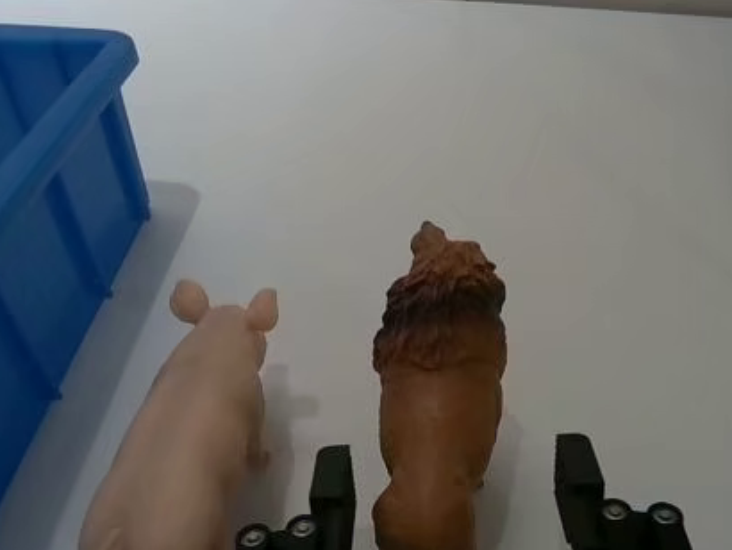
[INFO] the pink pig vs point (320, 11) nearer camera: The pink pig
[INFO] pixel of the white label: Not in view
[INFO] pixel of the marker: No marker visible
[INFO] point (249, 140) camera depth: 35 cm
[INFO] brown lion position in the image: (438, 377)
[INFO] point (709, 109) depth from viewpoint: 36 cm
